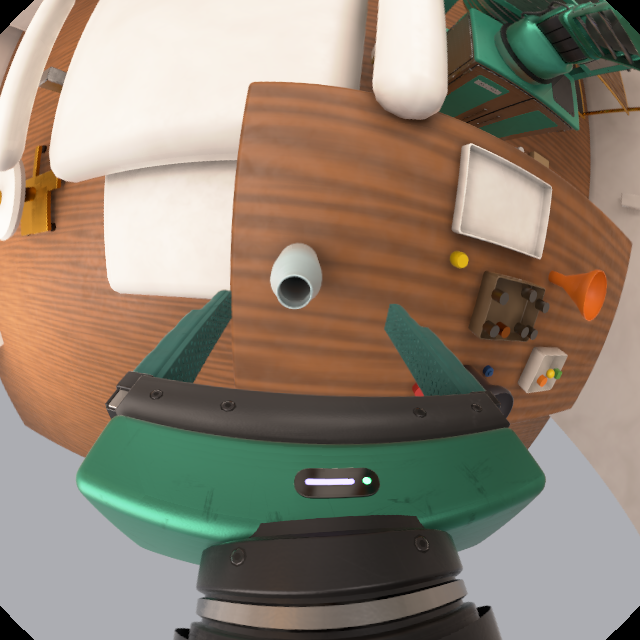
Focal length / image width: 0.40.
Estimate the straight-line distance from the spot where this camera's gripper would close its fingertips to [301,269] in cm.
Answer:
10.1

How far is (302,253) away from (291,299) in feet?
0.216

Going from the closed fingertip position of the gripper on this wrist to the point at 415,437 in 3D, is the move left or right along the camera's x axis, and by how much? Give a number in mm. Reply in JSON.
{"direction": "right", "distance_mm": 34}

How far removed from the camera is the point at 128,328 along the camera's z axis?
4.241ft

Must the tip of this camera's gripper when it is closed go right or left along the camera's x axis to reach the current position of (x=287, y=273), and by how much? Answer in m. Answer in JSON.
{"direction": "left", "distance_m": 0.029}

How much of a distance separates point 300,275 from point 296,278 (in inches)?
7.23

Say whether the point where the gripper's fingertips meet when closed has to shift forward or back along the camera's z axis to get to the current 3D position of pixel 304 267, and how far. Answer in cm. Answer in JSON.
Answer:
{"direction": "forward", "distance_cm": 9.1}

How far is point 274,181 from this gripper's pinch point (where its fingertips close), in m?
0.295

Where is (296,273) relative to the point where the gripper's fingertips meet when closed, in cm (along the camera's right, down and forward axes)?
(-1.8, -4.3, 6.9)

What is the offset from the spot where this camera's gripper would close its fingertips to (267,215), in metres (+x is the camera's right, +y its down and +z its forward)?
(-0.082, -0.170, 0.201)

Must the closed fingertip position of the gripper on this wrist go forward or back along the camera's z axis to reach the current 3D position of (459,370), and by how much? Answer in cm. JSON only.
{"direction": "back", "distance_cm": 8.9}

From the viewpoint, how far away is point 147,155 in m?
0.436

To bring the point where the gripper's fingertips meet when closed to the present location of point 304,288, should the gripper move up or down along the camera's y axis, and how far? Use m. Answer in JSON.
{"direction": "up", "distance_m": 0.041}

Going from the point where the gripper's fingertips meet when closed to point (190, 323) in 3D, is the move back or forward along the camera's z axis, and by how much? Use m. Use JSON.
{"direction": "back", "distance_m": 0.073}

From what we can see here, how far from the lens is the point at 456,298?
0.490 m

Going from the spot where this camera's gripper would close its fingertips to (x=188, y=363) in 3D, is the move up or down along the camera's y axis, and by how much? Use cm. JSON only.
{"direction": "down", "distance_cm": 3.0}

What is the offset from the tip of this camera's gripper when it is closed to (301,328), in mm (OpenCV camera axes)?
(-28, 24, 288)

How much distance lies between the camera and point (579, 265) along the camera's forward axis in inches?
18.48

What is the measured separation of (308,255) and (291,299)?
6.5 cm

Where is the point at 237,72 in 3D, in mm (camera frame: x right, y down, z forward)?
(-173, -518, 344)
